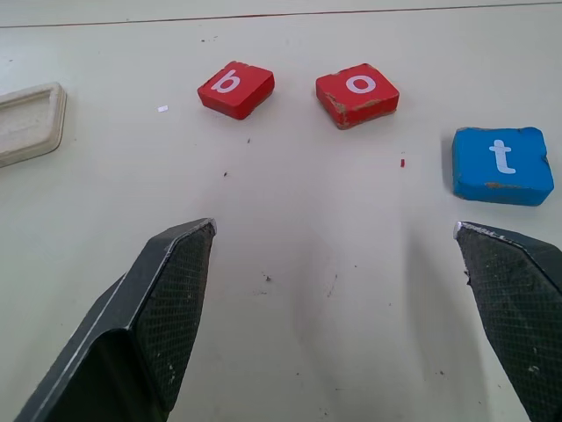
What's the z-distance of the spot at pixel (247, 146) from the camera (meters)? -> About 0.165 m.
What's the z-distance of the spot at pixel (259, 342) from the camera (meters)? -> About 0.110 m.
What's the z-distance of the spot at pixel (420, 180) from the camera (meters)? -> About 0.141 m.
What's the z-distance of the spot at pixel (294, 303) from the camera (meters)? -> About 0.117 m.
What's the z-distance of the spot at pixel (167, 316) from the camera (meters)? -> About 0.068 m.
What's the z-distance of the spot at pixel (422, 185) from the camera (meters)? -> About 0.139 m.
